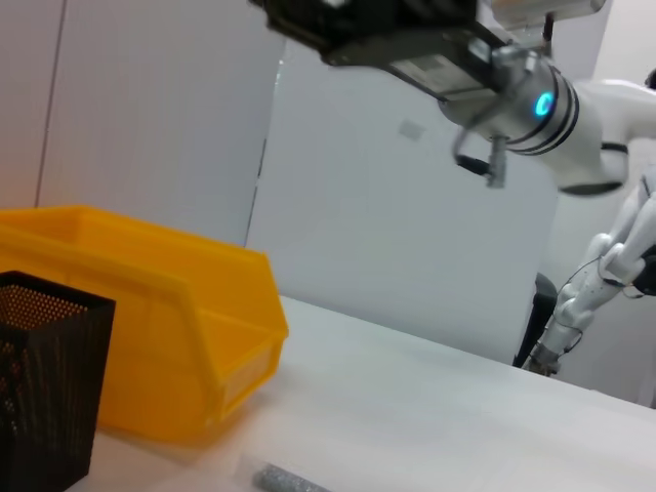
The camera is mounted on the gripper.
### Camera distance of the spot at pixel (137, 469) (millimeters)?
395 mm.

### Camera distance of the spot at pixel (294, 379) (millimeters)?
591 mm.

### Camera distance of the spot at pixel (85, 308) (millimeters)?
364 mm.

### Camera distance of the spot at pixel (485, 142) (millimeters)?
818 mm.

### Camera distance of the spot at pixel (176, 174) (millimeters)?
704 mm.

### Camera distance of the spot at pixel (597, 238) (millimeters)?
2140 mm.

